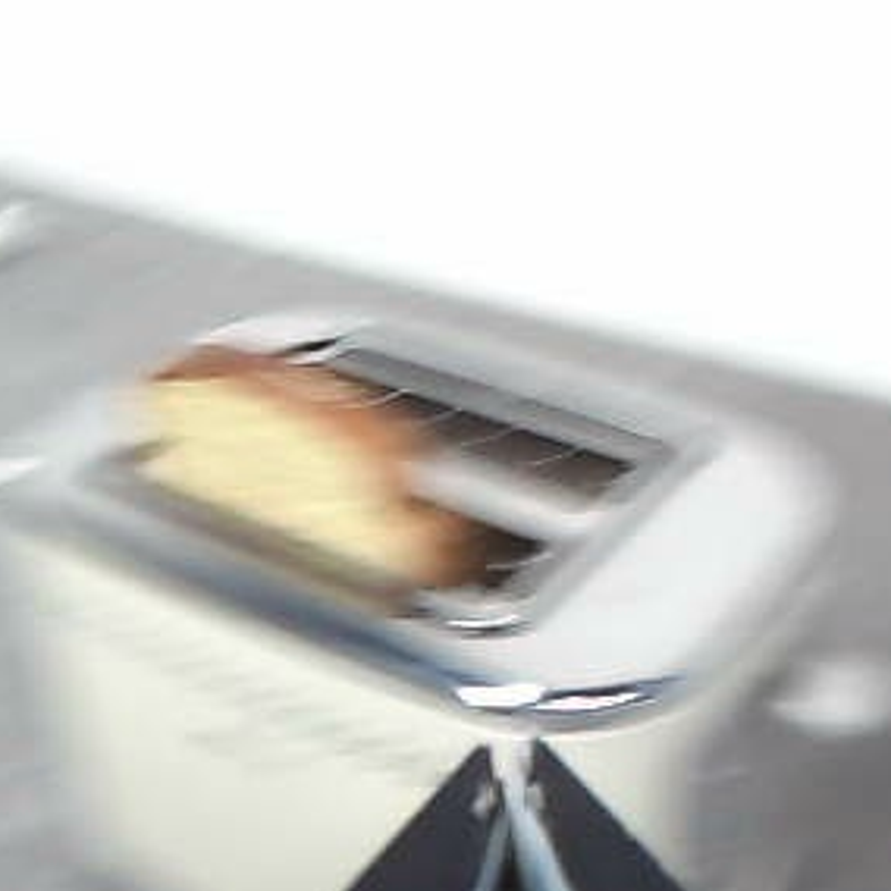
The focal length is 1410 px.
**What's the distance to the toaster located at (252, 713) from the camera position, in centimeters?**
42.0 centimeters

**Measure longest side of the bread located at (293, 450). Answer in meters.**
0.110 meters

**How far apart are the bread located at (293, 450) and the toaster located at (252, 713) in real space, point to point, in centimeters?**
8.1 centimeters

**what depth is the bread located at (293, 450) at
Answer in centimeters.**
40.0 centimeters

